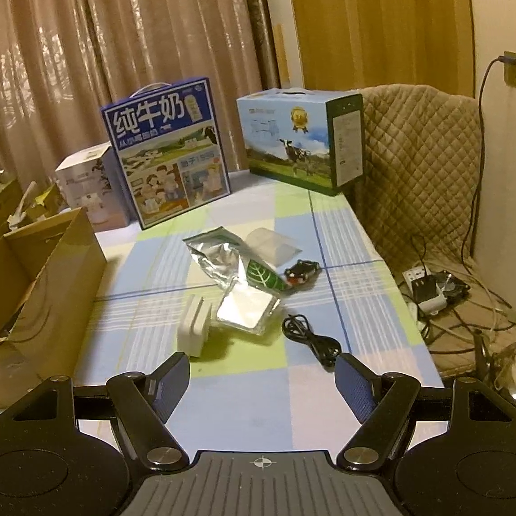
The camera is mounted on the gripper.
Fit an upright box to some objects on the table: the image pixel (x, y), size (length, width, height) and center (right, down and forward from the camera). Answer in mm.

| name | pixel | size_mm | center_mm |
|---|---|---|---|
| white plastic adapter | [194, 324] | [61, 32, 62] | [-69, 90, 394] |
| coiled black cable | [296, 328] | [96, 37, 20] | [60, 94, 385] |
| clear plastic package | [242, 306] | [66, 57, 41] | [-12, 73, 420] |

